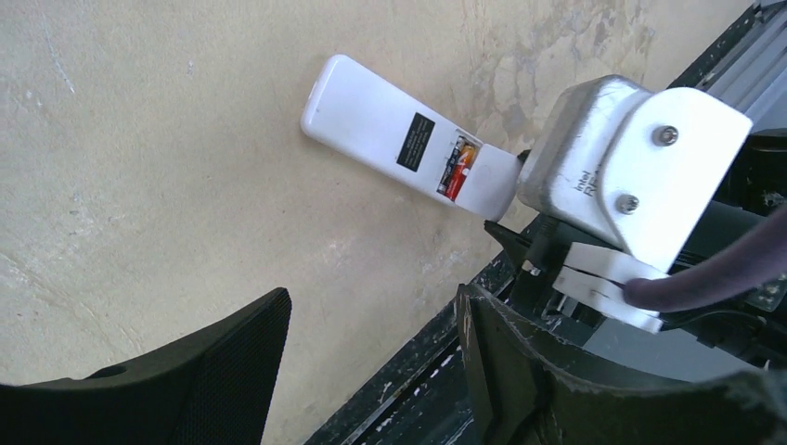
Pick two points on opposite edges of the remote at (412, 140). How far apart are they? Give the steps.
Real size: about 5.4 cm
Edges: (393, 178), (430, 109)
Size in the image = sqrt((430 - 393)^2 + (178 - 109)^2) = 78 px
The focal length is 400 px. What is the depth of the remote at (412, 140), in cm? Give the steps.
Distance from the camera = focal length * real size / size in the image = 400 * 5.4 / 78 = 27.7 cm
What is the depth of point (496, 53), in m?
0.310
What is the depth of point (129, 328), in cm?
22.4
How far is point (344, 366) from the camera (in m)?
0.292
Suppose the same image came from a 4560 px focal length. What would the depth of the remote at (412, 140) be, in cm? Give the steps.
Distance from the camera = focal length * real size / size in the image = 4560 * 5.4 / 78 = 315.7 cm
